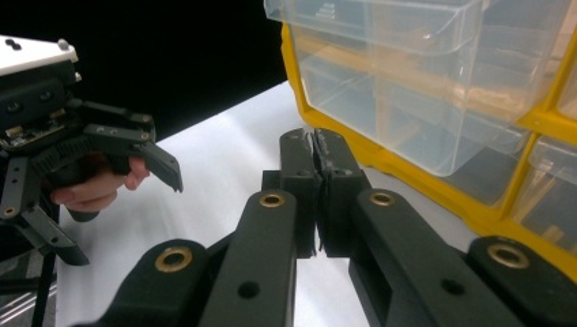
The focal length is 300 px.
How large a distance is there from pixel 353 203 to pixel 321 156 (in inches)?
0.87

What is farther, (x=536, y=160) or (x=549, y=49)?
(x=536, y=160)

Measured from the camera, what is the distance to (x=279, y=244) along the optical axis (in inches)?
2.36

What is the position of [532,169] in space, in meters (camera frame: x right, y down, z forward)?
(0.152, 0.004, 0.183)

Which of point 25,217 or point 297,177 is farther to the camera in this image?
point 25,217

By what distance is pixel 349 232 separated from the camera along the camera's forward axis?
0.085 metres

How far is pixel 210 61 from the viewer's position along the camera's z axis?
0.577 metres

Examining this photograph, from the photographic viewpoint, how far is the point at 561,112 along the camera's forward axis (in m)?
0.154

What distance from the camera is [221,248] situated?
68 mm

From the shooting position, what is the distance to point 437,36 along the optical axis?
9.6cm

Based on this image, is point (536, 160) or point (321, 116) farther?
point (321, 116)

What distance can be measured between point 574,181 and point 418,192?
0.444ft

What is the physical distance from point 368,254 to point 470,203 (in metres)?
0.206

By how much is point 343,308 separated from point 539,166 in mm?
158

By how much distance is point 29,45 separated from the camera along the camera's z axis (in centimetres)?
19.0

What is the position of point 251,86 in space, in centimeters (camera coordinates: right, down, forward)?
(-7.8, -16.2, 62.4)

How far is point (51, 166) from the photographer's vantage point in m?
0.205

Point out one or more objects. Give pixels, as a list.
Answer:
- drawer [408,82]
